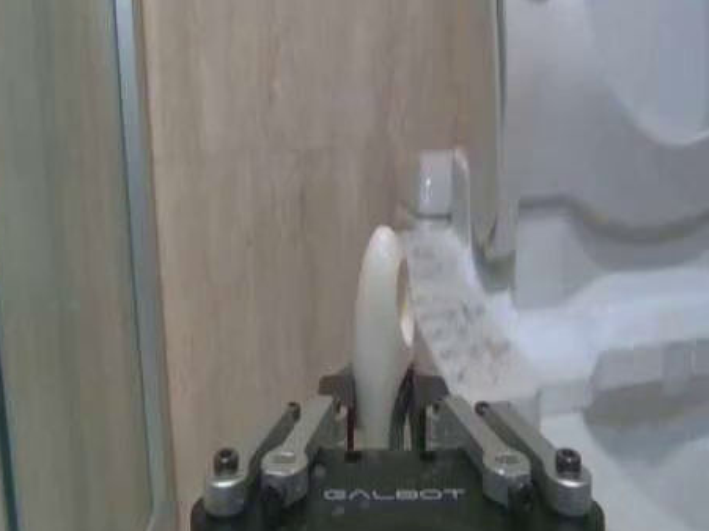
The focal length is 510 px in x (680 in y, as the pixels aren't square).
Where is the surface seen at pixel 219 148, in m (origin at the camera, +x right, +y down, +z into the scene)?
(-0.212, -0.139, 0.795)

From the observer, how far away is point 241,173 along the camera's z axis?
2.637 ft

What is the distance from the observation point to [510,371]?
0.373 m

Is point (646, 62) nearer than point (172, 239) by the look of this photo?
Yes

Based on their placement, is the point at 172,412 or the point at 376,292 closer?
the point at 376,292

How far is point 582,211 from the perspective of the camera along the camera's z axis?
0.519 m

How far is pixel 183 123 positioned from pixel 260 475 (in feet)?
2.362

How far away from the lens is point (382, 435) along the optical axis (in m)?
0.191

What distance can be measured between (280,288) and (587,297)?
1.520 feet

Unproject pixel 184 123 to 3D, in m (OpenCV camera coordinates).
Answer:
(-0.263, -0.166, 0.784)

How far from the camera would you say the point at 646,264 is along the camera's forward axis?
1.833 ft

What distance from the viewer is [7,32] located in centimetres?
46.9

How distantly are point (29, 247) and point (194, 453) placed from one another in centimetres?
40.3

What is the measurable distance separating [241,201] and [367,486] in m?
0.706

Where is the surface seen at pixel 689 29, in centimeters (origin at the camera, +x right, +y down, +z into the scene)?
(38.0, -20.2, 56.1)

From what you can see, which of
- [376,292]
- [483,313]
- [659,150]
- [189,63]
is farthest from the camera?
[189,63]

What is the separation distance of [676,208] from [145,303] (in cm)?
71.1

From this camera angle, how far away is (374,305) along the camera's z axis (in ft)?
0.614

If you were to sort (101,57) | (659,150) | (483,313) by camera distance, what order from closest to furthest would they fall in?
(483,313), (659,150), (101,57)

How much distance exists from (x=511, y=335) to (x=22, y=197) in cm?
49.0

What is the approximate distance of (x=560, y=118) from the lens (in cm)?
48.3

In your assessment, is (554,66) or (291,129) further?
(291,129)

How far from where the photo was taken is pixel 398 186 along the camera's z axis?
33.19 inches
